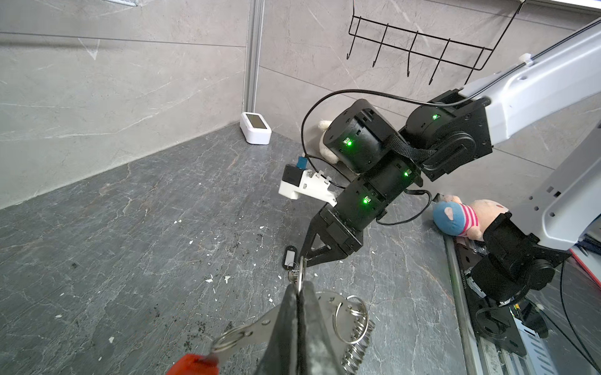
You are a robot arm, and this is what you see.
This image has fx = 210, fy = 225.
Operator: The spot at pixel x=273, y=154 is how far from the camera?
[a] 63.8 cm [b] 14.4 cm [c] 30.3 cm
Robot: a
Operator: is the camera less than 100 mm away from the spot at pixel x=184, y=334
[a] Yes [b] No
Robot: b
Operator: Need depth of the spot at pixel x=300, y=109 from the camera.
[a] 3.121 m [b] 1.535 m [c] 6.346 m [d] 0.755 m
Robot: d
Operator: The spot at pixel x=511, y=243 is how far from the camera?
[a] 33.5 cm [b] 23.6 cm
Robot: a
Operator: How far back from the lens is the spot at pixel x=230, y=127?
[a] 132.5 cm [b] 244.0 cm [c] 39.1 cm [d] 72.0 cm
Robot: d
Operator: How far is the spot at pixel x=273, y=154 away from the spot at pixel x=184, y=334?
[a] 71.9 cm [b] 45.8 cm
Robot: b
